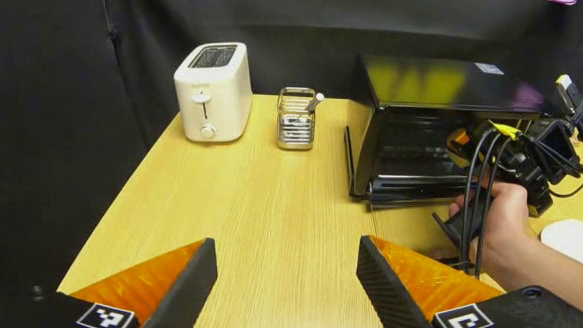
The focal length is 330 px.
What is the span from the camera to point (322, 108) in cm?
71.0

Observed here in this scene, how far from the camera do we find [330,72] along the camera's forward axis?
79.4cm

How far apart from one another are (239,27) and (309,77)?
23.5 centimetres

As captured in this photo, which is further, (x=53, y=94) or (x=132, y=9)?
(x=132, y=9)

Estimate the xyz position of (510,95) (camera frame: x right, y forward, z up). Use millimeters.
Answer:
(333, 393, 102)

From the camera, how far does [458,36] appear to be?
0.703m

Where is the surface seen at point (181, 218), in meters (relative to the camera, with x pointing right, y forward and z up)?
(-0.157, 0.440, -0.094)

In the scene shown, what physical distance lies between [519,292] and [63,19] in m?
0.842

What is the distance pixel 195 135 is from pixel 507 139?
505 millimetres

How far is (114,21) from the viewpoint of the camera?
2.147 feet

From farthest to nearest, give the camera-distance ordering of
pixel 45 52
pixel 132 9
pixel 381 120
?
pixel 132 9, pixel 45 52, pixel 381 120

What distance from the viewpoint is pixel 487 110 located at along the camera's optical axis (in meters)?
0.356

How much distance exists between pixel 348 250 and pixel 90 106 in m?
0.711

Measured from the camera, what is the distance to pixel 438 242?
40.6 cm

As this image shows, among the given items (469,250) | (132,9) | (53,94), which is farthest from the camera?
(132,9)

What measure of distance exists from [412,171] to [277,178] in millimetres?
214

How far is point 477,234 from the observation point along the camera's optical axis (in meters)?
0.259

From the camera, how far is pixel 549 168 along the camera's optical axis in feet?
0.792

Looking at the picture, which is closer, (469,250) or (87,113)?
(469,250)

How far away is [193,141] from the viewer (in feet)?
1.950

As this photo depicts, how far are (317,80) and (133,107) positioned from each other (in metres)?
0.537

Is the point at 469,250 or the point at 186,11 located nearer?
the point at 469,250

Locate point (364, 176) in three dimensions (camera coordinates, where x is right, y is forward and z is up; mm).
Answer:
(103, 447, -22)
